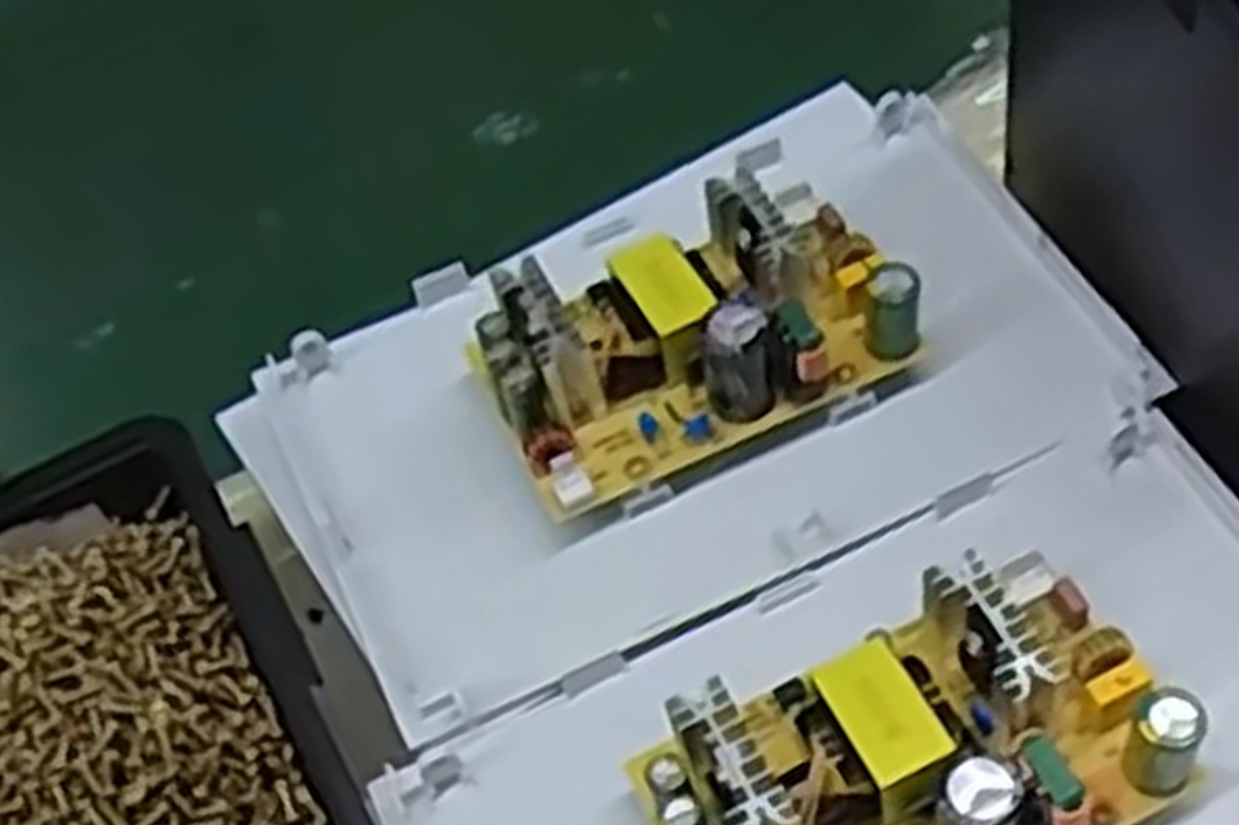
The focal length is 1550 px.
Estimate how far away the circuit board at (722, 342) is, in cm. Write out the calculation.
Edges: (519, 450), (916, 273)
Actual size ≈ 10.4 cm
Apparent size = √((916 - 519)² + (450 - 273)²) = 435 px
Depth = focal length · actual size / apparent size = 1550 · 10.4 / 435 = 37.1 cm
